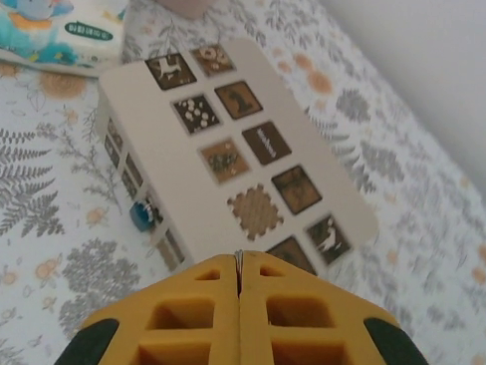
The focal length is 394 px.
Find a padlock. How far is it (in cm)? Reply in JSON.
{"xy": [145, 215], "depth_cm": 34.2}
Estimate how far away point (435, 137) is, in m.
0.639
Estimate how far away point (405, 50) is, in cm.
63.0
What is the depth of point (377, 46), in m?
0.668
